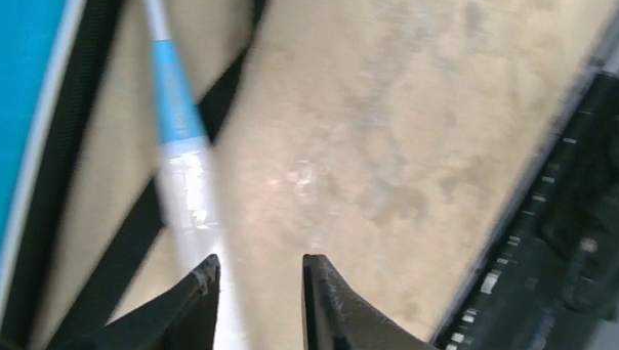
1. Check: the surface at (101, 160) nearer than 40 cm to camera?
yes
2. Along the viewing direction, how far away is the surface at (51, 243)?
18.8 cm
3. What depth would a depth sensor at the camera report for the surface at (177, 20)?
20.4 cm
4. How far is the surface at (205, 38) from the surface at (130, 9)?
3.5 cm
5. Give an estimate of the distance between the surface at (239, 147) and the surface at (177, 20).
6.6 cm
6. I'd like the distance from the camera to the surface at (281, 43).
22.6 cm
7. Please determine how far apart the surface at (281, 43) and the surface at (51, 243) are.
14.4 cm
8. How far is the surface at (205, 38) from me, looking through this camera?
21.0 cm
